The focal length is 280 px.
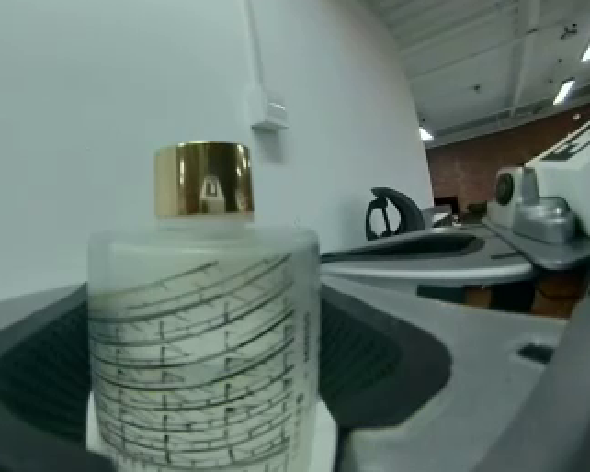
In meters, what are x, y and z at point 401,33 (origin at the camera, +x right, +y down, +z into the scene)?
(1.068, -1.672, 2.088)

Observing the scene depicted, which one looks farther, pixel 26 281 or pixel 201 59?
pixel 201 59

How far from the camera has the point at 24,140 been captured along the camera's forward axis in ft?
0.683

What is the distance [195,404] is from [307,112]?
0.711 m

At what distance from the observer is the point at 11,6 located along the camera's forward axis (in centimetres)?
14.5

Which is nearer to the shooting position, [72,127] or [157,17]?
[72,127]

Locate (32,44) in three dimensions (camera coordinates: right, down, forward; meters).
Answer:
(-0.320, -0.227, 0.185)

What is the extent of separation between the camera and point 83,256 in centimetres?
28.6

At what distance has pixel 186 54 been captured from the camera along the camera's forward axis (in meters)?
0.382

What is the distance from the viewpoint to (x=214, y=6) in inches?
16.62

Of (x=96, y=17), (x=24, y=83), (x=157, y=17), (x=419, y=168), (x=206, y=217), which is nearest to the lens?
(x=206, y=217)

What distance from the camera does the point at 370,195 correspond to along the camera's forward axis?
958 millimetres

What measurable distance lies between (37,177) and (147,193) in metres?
0.152

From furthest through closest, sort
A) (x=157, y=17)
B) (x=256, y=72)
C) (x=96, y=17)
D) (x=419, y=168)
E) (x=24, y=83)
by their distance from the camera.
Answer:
(x=419, y=168)
(x=256, y=72)
(x=157, y=17)
(x=96, y=17)
(x=24, y=83)

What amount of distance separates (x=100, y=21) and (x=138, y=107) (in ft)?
0.502

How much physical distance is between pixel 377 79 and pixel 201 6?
38.48 inches

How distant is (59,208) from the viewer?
25.6 cm

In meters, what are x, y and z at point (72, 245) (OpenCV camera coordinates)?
(-0.265, 0.027, 0.274)

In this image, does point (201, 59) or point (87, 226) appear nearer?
point (87, 226)

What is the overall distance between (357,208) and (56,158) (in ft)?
2.569

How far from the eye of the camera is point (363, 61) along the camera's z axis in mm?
1042

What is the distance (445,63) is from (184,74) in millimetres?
3303

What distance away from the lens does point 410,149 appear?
1.450m
